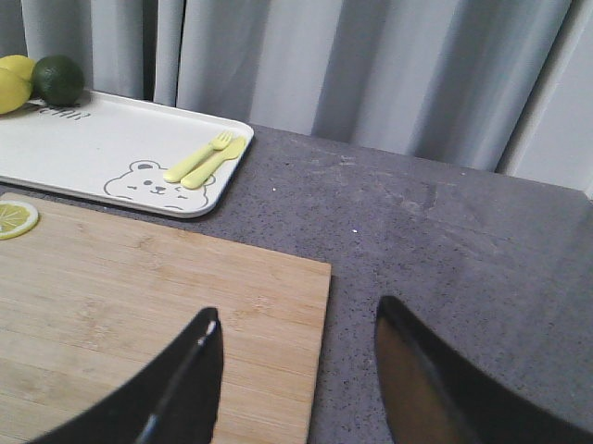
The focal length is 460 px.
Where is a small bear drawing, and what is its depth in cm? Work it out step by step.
Pixel: (143, 185)
Edges: (121, 175), (207, 197)
Apparent size = √((207 − 121)² + (197 − 175)²) = 89 px
Real size ≈ 10.5 cm
Depth = focal length × real size / apparent size = 460 × 10.5 / 89 = 54.3 cm
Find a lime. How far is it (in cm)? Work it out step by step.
Pixel: (58, 79)
Edges: (57, 55), (57, 105)
Apparent size = 105 − 55 = 50 px
Real size ≈ 6.9 cm
Depth = focal length × real size / apparent size = 460 × 6.9 / 50 = 63.5 cm
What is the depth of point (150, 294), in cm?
37.0
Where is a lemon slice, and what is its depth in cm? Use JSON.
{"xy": [19, 216], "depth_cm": 41.7}
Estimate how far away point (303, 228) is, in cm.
51.1
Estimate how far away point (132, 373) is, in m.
0.309
